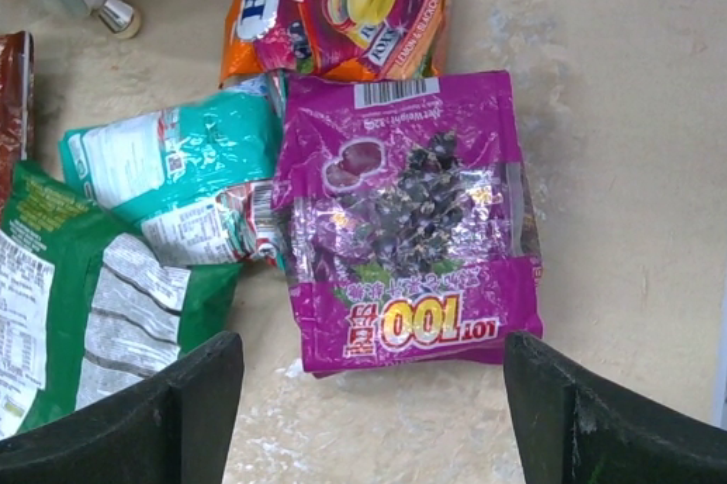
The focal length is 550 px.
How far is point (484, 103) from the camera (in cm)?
28.7
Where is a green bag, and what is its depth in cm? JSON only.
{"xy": [59, 320], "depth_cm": 33.8}
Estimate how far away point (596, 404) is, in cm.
9.2
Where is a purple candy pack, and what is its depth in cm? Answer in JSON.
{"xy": [402, 220], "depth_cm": 29.9}
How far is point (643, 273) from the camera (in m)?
0.329
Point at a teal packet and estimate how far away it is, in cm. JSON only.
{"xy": [177, 149], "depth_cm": 34.2}
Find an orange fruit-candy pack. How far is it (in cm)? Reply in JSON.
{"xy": [341, 2], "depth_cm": 33.8}
